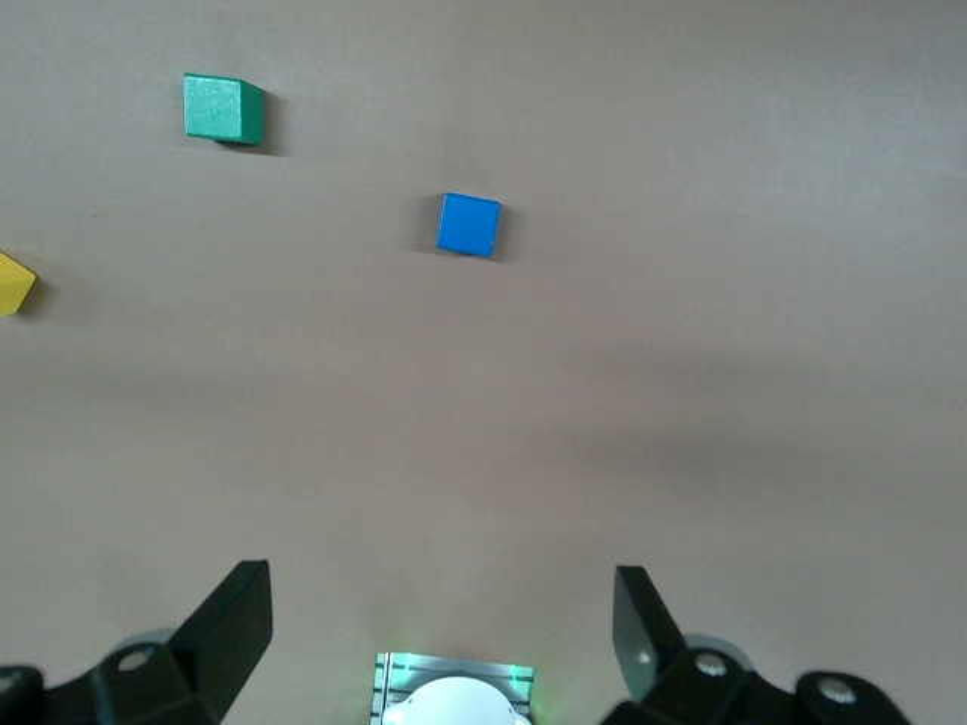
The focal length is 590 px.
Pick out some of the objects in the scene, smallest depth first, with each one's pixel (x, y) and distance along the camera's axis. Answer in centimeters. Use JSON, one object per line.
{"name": "green block", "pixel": [222, 109], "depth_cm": 49.2}
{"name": "blue cube", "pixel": [469, 224], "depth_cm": 52.6}
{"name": "yellow block", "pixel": [15, 280], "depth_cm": 55.4}

